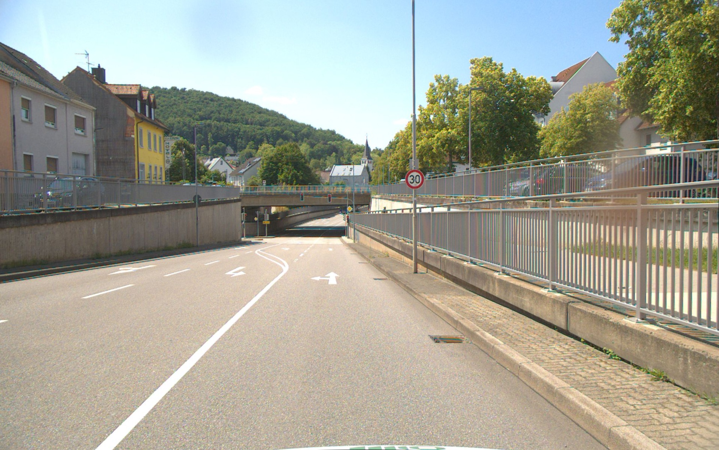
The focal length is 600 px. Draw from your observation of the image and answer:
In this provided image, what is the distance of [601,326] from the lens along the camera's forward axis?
666 centimetres

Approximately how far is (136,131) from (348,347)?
5329 centimetres

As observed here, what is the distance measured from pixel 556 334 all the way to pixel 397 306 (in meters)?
4.48

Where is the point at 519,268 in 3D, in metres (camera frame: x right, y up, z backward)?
(2.58, -0.75, -10.10)

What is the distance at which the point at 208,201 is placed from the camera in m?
47.8

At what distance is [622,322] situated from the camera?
6.27m

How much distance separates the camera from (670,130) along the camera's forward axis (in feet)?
58.2

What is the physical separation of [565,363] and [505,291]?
4.05m

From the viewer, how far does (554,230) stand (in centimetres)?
837

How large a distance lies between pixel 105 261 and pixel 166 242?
1189cm

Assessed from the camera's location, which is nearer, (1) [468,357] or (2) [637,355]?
(2) [637,355]

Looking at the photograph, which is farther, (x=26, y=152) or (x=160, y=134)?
(x=160, y=134)

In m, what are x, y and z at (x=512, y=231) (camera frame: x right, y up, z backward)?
(2.54, -0.18, -10.47)

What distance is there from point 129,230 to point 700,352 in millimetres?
28010

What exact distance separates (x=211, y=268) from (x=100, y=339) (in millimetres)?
14557

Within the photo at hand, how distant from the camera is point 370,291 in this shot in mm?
14894

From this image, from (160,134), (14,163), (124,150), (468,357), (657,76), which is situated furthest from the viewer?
(160,134)

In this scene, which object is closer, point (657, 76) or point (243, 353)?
point (243, 353)

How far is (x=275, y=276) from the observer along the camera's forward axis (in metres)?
19.1

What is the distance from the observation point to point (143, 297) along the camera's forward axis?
1285 cm

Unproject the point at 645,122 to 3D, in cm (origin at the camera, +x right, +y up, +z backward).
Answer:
(957, 323, -2063)

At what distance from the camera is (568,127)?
5404 centimetres

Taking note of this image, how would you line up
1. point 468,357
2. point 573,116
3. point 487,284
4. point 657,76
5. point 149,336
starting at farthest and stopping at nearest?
point 573,116, point 657,76, point 487,284, point 149,336, point 468,357
